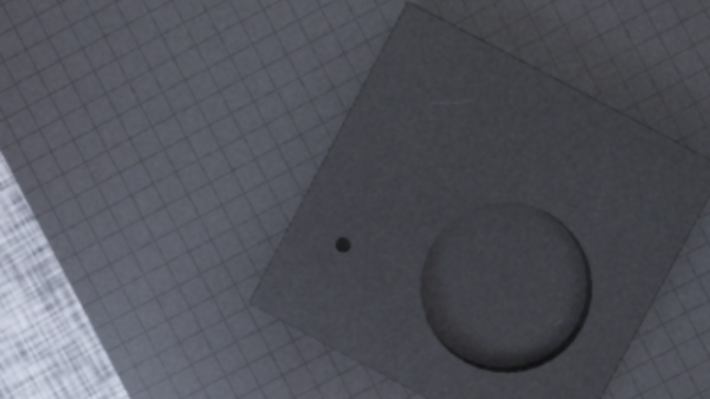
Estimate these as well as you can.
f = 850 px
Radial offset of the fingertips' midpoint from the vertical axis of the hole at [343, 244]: 1.7 in
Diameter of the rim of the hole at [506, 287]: 2.0 in
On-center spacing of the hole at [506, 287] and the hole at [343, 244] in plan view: 1.9 in
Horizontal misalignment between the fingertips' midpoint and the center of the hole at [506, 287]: 2.6 in
